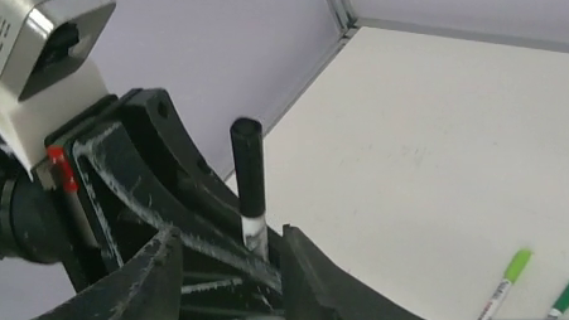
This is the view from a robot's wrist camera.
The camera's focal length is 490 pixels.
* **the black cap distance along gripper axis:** 1.9 inches
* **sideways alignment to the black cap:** right: 0.2 inches
